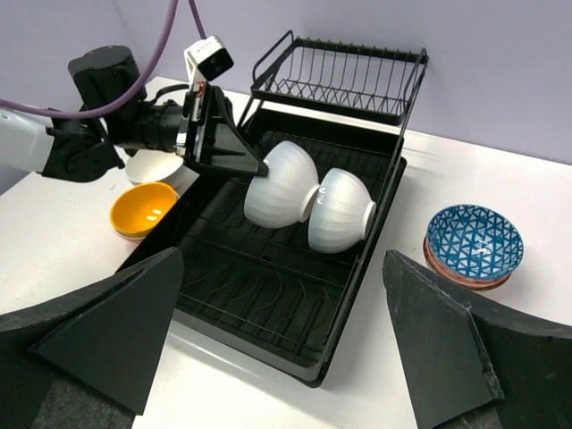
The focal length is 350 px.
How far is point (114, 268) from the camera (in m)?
0.590
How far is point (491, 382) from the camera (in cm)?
6.7
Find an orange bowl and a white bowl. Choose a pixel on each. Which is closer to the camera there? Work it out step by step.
Orange bowl: at (138, 210), depth ~ 61.6 cm
White bowl: at (279, 201), depth ~ 42.1 cm
Comparison: 42.1 < 61.6
Answer: white bowl
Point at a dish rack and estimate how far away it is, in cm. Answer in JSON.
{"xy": [269, 297], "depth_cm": 50.4}
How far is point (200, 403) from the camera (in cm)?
44.5
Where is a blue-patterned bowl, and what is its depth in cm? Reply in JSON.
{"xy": [471, 239], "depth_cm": 51.0}
